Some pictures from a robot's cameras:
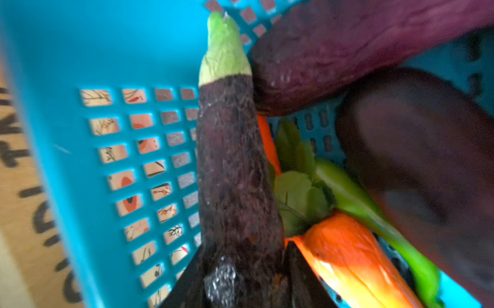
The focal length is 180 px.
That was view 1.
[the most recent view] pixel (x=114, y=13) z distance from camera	0.066 m
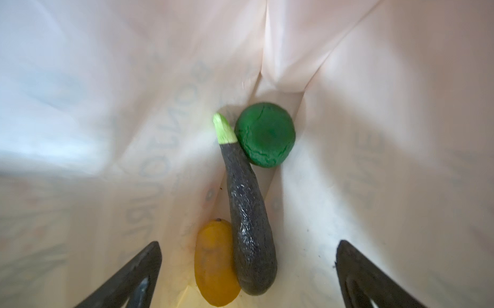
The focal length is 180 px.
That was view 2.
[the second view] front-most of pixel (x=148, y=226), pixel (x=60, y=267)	pixel (x=60, y=267)
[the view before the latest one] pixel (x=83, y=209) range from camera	0.064 m
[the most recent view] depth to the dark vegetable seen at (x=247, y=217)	0.176 m
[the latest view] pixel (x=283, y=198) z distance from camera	0.204 m
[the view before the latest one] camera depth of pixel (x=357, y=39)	0.066 m
